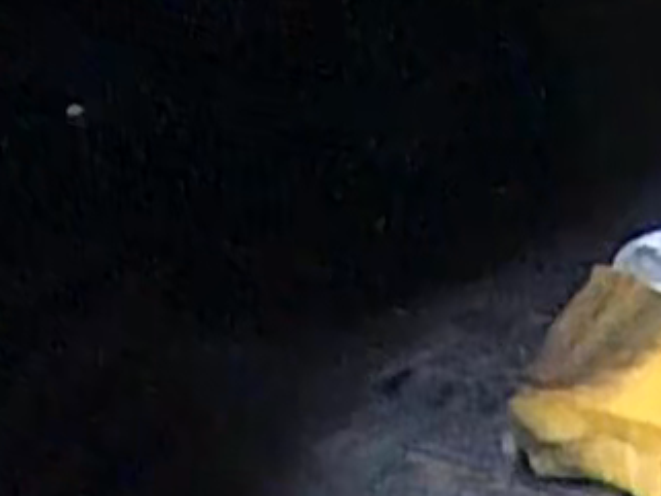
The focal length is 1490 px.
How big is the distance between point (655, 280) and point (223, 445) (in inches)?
7.47

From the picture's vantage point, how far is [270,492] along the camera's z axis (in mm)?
553

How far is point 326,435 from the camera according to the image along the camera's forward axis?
22.49 inches

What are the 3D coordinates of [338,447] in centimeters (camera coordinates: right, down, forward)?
(0.3, 7.6, 56.8)

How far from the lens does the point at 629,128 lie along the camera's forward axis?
74.4 centimetres

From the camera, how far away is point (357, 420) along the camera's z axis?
0.576 m

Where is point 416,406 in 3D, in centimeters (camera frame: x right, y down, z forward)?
(3.4, 6.2, 57.9)

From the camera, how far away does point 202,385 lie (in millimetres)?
563

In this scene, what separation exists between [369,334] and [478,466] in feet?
0.268

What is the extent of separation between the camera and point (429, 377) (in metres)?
0.590

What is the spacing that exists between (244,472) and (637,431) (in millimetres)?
149

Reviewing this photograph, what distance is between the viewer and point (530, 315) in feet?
1.970

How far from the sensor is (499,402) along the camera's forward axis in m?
0.567

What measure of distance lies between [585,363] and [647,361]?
0.022m

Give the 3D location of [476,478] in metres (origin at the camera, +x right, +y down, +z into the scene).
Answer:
(0.054, 0.085, 0.544)

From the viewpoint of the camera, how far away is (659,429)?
0.504 m

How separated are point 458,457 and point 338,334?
8.1 cm
